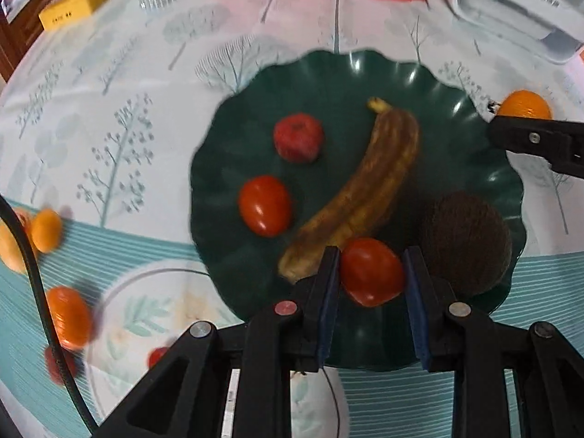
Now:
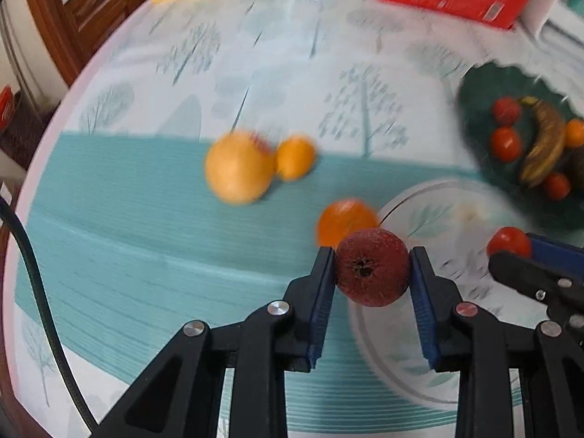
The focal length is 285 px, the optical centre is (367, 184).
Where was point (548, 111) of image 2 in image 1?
[382, 132]
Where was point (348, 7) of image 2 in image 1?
[180, 10]
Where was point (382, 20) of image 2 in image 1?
[205, 18]
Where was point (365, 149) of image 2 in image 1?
[103, 214]
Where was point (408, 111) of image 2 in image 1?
[159, 157]
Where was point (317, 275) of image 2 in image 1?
on the gripper
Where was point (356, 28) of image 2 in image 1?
[165, 39]
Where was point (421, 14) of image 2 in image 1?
out of view
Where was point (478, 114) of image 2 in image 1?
[242, 152]
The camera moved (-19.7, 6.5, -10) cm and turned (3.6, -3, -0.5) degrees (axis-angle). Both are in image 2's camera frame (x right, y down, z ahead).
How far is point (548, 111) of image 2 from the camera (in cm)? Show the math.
Match in image 1: (382, 132)
Lens distortion: too large to triangulate
Depth by eye ≈ 28.8 cm
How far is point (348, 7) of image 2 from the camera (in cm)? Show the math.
Match in image 1: (180, 10)
Lens distortion: too large to triangulate
Depth by eye ≈ 37.9 cm
